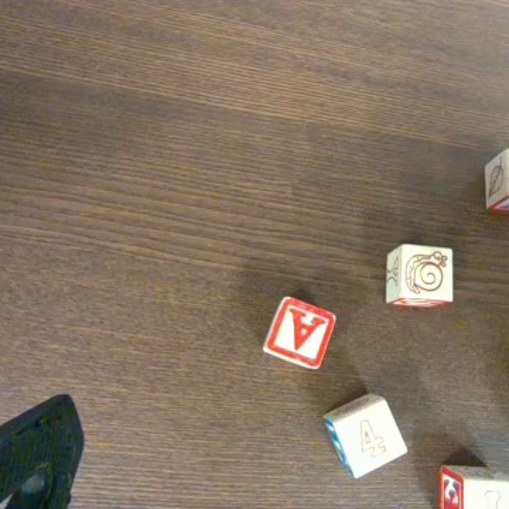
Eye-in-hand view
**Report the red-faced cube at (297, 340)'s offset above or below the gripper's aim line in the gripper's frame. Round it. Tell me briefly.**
The gripper should go 7 cm down.

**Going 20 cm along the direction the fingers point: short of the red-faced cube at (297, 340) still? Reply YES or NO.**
NO

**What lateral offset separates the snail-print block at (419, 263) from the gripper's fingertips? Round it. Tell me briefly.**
From here, 6 cm to the right.

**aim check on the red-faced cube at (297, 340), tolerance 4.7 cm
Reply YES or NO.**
NO

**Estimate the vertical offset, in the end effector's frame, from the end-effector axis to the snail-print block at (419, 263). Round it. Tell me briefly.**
Move 5 cm down.

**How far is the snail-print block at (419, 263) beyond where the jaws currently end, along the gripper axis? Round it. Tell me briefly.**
16 cm in the pointing direction.

